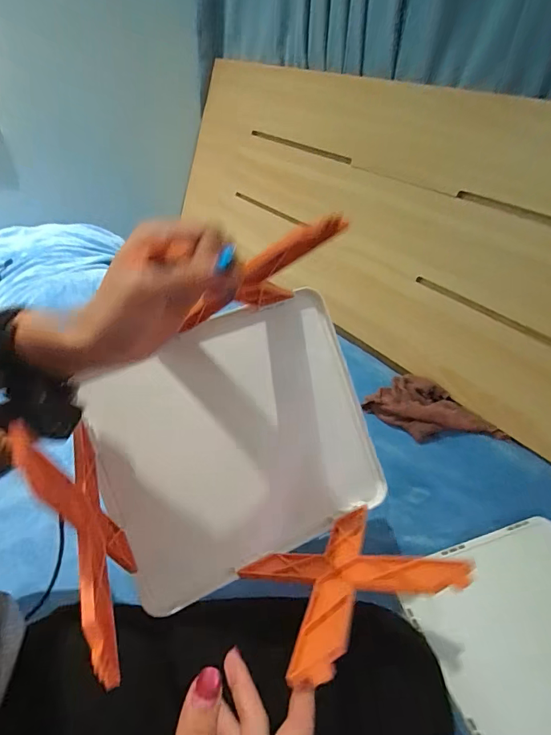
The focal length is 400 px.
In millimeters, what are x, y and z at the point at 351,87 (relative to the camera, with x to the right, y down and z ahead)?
(151, -556, 795)

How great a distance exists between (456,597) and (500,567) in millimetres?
73

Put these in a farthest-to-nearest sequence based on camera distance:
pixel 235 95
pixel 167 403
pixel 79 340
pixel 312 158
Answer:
pixel 235 95, pixel 312 158, pixel 167 403, pixel 79 340

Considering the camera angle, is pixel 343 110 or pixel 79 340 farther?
pixel 343 110

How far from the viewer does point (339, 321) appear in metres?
0.884

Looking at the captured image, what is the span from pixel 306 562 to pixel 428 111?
757 millimetres

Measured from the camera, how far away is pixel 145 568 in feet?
1.199

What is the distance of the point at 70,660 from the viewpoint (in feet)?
1.058

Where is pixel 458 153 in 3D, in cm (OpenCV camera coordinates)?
(31.0, -36.4, 68.0)

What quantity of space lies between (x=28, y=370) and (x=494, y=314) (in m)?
0.678

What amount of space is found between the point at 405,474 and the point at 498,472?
0.144 meters

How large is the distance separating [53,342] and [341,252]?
690 millimetres

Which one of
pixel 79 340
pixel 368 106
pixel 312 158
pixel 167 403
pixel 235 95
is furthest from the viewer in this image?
pixel 235 95

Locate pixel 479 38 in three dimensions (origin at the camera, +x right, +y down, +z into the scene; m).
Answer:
(0.343, -0.552, 0.672)

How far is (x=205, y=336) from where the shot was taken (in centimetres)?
38.6

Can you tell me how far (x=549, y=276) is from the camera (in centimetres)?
62.5

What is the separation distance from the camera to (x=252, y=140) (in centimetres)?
106.7

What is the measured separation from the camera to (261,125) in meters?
1.072

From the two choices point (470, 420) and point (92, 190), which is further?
point (92, 190)

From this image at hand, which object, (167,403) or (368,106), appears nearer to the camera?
(167,403)

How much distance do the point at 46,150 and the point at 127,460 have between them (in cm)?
92.4

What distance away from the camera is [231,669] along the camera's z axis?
270 mm

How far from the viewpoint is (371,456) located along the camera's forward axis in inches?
16.57
